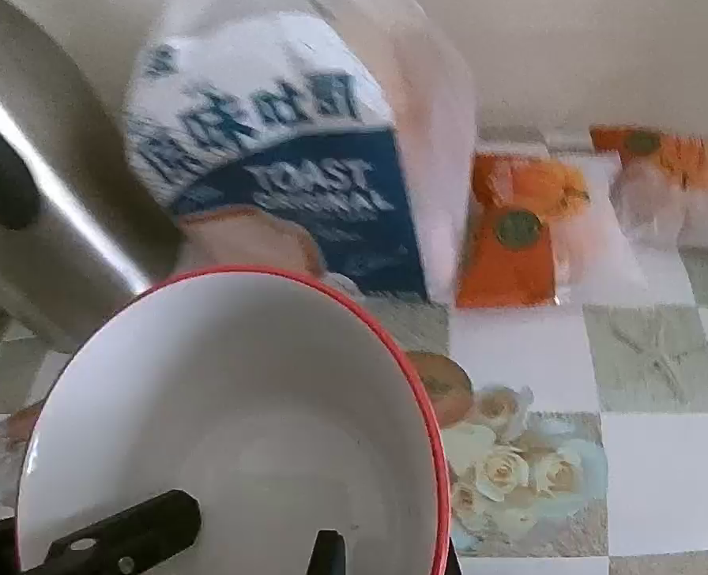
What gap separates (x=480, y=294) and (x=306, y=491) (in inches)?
5.00

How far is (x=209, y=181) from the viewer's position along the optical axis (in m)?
0.19

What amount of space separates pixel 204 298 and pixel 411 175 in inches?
3.39

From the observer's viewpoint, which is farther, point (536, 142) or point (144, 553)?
point (536, 142)

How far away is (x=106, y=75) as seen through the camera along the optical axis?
294 mm

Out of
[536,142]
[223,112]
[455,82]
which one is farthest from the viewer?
[536,142]

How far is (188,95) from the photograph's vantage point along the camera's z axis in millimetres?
159

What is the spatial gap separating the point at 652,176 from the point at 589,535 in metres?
0.18

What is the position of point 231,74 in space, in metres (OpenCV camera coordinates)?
(-0.041, -0.075, 0.153)

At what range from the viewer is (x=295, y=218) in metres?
0.20

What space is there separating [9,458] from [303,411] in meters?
0.23

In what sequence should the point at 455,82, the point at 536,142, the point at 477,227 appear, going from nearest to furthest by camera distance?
the point at 455,82
the point at 477,227
the point at 536,142

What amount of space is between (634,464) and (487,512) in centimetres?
6.8

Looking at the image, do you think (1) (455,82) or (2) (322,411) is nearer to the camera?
(2) (322,411)

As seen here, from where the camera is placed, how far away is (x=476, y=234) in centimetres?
22.2

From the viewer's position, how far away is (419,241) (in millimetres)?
199

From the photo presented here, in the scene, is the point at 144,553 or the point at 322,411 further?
the point at 322,411

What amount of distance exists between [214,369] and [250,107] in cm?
9.0

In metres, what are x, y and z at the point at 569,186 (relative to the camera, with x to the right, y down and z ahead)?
(0.099, -0.053, 0.213)

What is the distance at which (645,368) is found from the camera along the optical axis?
0.19 m

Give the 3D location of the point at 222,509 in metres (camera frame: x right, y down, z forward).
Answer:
(-0.044, 0.069, 0.141)

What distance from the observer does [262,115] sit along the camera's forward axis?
0.16 meters

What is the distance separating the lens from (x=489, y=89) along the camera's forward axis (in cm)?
29.5
